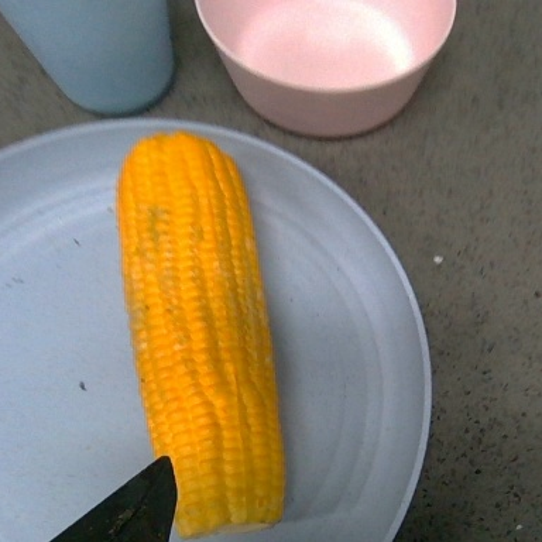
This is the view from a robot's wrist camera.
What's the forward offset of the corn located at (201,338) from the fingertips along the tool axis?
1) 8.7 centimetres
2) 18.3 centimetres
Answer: 1)
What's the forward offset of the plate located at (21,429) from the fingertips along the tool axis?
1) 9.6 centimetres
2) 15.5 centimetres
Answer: 1)
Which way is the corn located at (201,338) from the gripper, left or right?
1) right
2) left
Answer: 2)
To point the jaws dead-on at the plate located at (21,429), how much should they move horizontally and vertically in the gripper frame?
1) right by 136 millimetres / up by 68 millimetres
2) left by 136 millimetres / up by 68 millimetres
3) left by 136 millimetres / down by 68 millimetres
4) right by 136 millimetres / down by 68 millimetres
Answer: 3)
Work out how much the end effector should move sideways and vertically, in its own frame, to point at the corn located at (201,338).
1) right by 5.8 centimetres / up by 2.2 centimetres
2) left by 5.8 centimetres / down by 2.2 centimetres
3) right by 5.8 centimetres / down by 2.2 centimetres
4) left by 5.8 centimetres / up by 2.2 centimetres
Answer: 2)
